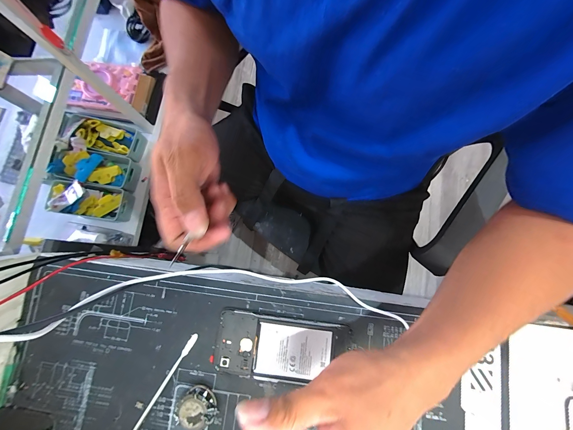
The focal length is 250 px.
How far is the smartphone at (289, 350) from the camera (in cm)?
29.0
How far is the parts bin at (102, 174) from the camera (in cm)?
79.5
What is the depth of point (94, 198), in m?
0.754
